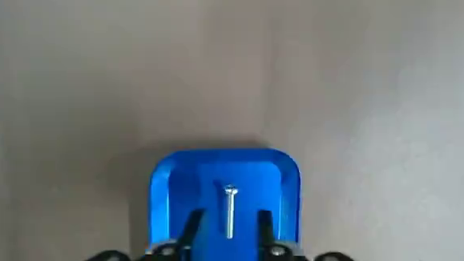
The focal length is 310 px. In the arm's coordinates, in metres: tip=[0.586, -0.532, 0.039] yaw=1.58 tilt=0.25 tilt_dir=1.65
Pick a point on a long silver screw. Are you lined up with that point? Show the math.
Long silver screw: at (229, 211)
Spot straight below the gripper: (226, 211)
Gap right in the picture ≈ 0.002 m
Gap up in the picture ≈ 0.000 m
Picture right, in the arm's axes = (cos(yaw), sin(yaw)) = (cos(1.58), sin(1.58)) = (-0.009, 1.000)
Picture up, in the arm's axes = (-sin(yaw), cos(yaw)) = (-1.000, -0.009)
Move = gap right · picture right + gap up · picture up = 0.002 · (-0.009, 1.000) + 0.000 · (-1.000, -0.009) = (0.000, 0.002) m
New position = tip + move = (0.586, -0.532) + (0.000, 0.002) = (0.586, -0.530) m
Distance to move = √(0.000² + 0.002²) = 0.002 m
Lined up (within 0.02 m)? 0.002 < 0.02, so yes
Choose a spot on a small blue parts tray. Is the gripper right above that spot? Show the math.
Small blue parts tray: at (223, 178)
Spot straight below the gripper: (226, 211)
Gap right in the picture ≈ -0.001 m
Gap up in the picture ≈ 0.019 m
Picture right, in the arm's axes = (cos(yaw), sin(yaw)) = (cos(1.58), sin(1.58)) = (-0.009, 1.000)
Picture up, in the arm's axes = (-sin(yaw), cos(yaw)) = (-1.000, -0.009)
Move = gap right · picture right + gap up · picture up = -0.001 · (-0.009, 1.000) + 0.019 · (-1.000, -0.009) = (-0.019, -0.001) m
New position = tip + move = (0.586, -0.532) + (-0.019, -0.001) = (0.567, -0.533) m
Distance to move = √((-0.019)² + (-0.001)²) = 0.019 m
Lined up (within 0.02 m)? 0.019 < 0.02, so yes
